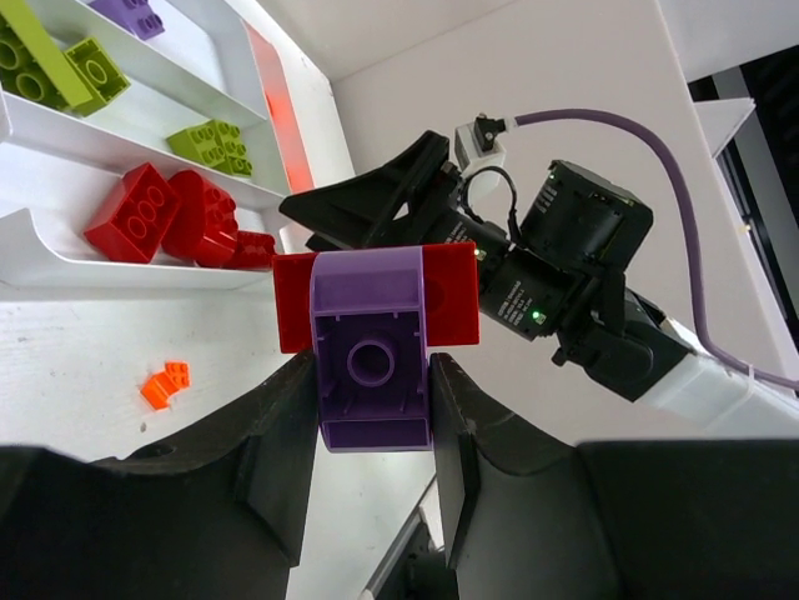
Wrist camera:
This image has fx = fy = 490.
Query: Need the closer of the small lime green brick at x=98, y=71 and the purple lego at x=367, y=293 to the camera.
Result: The purple lego
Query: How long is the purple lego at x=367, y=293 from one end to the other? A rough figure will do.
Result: Approx. 6 cm
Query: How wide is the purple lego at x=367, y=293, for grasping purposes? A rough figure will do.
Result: Approx. 3 cm
